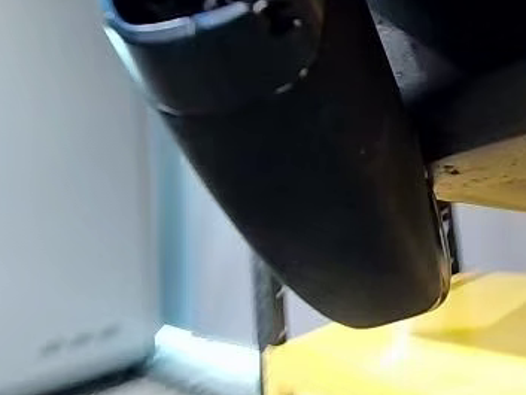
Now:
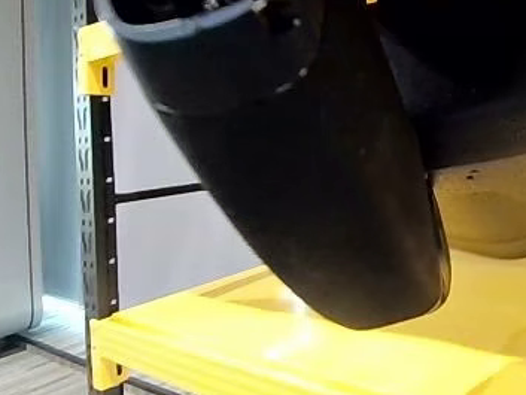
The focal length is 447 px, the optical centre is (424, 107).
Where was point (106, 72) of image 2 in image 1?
hidden
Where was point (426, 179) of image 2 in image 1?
on the gripper
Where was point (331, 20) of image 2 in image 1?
on the gripper
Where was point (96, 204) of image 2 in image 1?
hidden
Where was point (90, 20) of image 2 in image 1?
hidden
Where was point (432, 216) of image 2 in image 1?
on the gripper
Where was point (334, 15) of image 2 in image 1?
on the gripper
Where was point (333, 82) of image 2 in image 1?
on the gripper
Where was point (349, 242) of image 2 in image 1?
on the gripper
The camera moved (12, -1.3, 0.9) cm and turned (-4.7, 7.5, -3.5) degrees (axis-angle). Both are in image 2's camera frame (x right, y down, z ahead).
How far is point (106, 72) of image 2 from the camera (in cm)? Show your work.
Match in image 1: hidden, so can't triangulate
Estimated depth ≈ 60.9 cm
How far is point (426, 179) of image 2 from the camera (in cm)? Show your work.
Match in image 1: it moves with the camera, so can't triangulate
Estimated depth ≈ 8.8 cm
